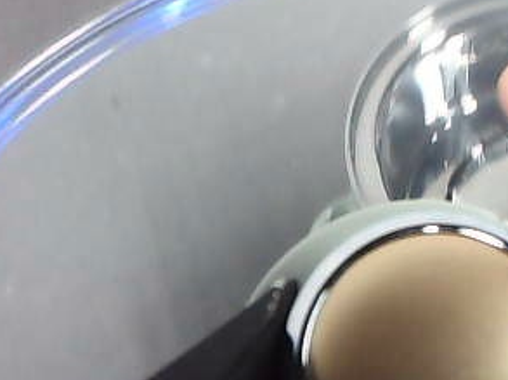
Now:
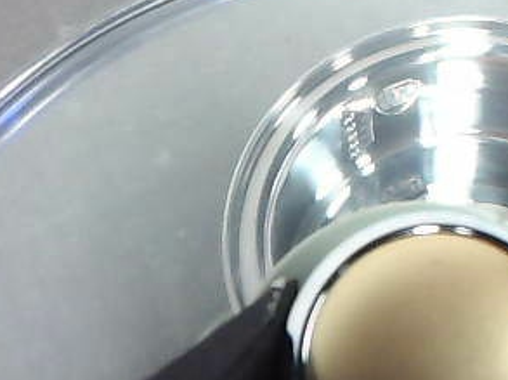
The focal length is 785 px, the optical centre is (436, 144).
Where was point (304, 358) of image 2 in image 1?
moved
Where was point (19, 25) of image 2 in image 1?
out of view
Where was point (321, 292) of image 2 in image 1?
moved
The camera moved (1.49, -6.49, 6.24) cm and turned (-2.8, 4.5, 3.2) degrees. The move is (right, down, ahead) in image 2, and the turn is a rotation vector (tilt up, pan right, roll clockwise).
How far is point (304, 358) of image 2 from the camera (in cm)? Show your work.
Same point in image 1: it moved, so can't triangulate
Depth by eye ≈ 10.9 cm
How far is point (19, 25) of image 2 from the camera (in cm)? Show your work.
Same point in image 1: out of view, so can't triangulate
Depth by eye ≈ 61.9 cm
